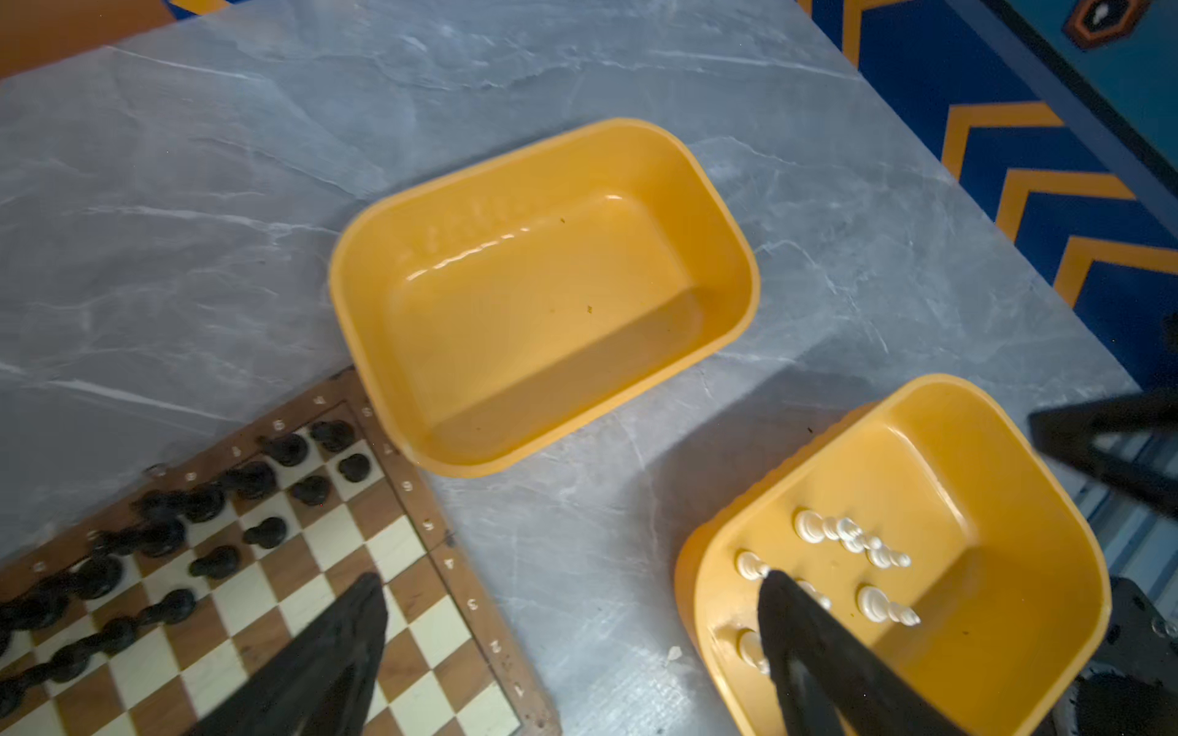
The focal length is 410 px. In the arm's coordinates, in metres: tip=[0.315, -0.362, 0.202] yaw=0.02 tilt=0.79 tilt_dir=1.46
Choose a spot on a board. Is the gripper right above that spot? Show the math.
Board: at (456, 681)
Going straight down, the gripper lands at: (531, 539)
Offset right in the picture ≈ -0.040 m
Offset up in the picture ≈ -0.067 m
Picture right, in the arm's axes = (cos(yaw), sin(yaw)) = (cos(0.02), sin(0.02)) = (1.000, 0.020)
Picture up, in the arm's axes = (-sin(yaw), cos(yaw)) = (-0.020, 1.000)
Move = offset right × picture right + offset up × picture up = -0.040 × (1.000, 0.020) + (-0.067) × (-0.020, 1.000) = (-0.039, -0.068) m
Target = tip + move = (0.315, -0.362) + (-0.039, -0.068) = (0.276, -0.430) m
Distance to move = √((-0.039)² + (-0.068)²) = 0.078 m
Lined up (within 0.02 m)? 0.078 ≥ 0.02, so no
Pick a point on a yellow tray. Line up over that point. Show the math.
Yellow tray: at (550, 277)
Going straight down, the gripper lands at: (531, 539)
Offset right in the picture ≈ 0.008 m
Offset up in the picture ≈ 0.174 m
Picture right, in the arm's axes = (cos(yaw), sin(yaw)) = (cos(0.02), sin(0.02)) = (1.000, 0.020)
Picture up, in the arm's axes = (-sin(yaw), cos(yaw)) = (-0.020, 1.000)
Move = offset right × picture right + offset up × picture up = 0.008 × (1.000, 0.020) + 0.174 × (-0.020, 1.000) = (0.005, 0.174) m
Target = tip + move = (0.315, -0.362) + (0.005, 0.174) = (0.320, -0.188) m
Distance to move = √(0.005² + 0.174²) = 0.174 m
Already lined up (within 0.02 m)? 0.174 ≥ 0.02, so no
